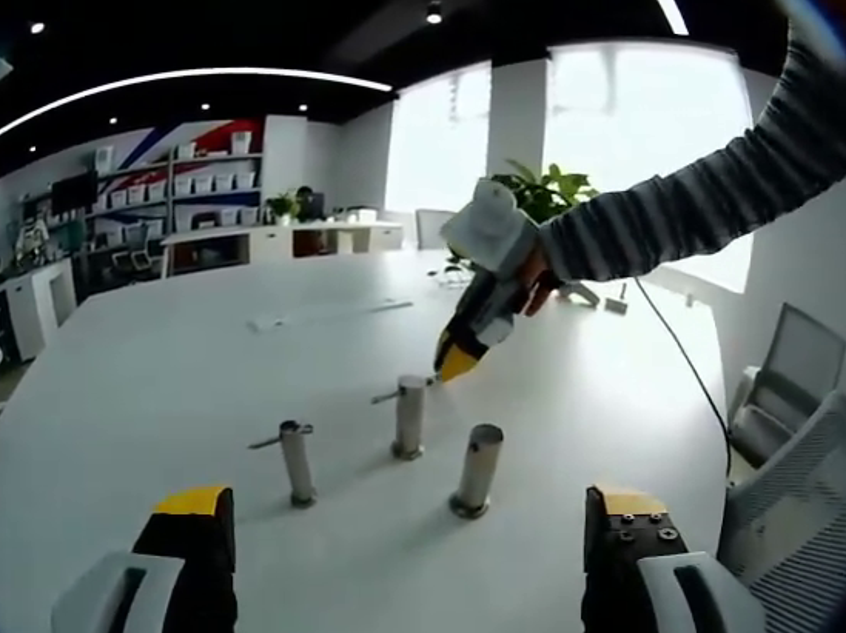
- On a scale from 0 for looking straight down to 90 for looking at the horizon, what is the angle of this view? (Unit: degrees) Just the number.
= 71
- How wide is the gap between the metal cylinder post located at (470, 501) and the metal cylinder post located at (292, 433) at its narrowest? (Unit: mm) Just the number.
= 88
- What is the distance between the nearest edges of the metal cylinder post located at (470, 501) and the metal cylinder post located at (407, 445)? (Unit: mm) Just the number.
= 49
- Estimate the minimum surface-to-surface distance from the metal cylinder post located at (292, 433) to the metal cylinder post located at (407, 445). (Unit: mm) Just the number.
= 68
